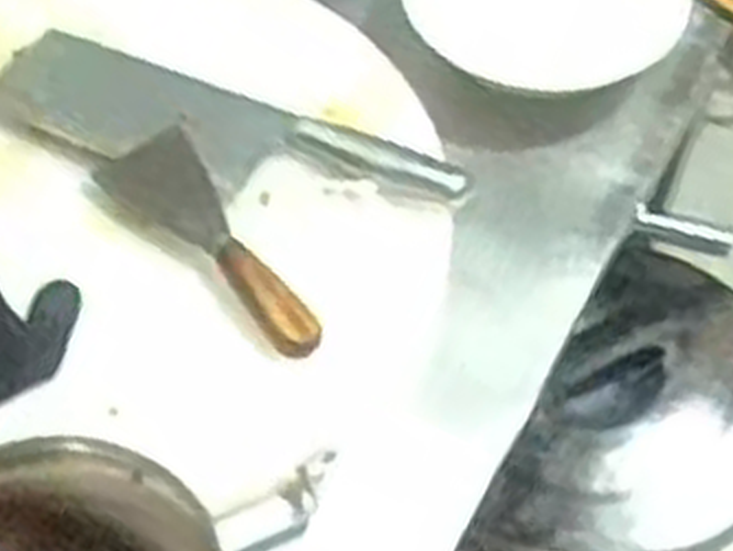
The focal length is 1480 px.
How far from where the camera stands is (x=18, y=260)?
836 mm

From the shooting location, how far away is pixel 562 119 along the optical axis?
3.000 ft

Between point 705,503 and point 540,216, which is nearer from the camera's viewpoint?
point 540,216

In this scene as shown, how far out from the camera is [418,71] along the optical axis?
0.907 metres

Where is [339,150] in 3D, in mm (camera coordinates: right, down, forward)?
(-16, -72, 853)

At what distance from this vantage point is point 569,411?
3.830 ft

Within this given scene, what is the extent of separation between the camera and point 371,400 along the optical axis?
0.850 metres

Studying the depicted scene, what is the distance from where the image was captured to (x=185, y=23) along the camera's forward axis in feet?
3.006

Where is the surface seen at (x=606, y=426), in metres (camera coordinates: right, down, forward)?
(0.187, 0.119, 1.174)

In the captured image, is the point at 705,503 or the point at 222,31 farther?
the point at 705,503

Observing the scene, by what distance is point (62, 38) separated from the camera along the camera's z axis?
2.967ft

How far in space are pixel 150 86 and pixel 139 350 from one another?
0.163 m

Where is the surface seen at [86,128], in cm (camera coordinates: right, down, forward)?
(-16.6, -8.7, 86.7)

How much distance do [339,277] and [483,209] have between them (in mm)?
94

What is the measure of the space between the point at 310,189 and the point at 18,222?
0.555 ft

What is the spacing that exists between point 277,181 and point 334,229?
0.141 ft

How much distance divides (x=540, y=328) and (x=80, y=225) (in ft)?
0.904

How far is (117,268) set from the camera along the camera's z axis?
825 millimetres

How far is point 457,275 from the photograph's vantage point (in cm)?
86.3

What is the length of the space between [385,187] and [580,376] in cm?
38.1
